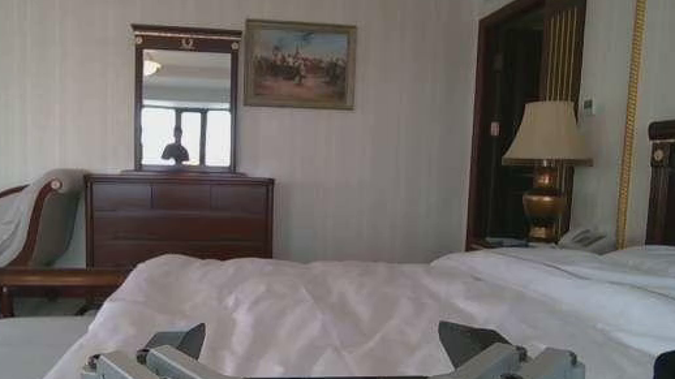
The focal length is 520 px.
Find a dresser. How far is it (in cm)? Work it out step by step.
Pixel: (146, 215)
Edges: (87, 220), (272, 217)
Size in pixels = √((272 − 87)² + (220 − 217)²) = 185 px
True size ≈ 113.0 cm
Depth = focal length × true size ÷ size in pixels = 520 × 113.0 ÷ 185 = 317.6 cm
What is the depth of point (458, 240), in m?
4.019
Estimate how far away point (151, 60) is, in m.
3.517
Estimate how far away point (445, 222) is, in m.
3.990
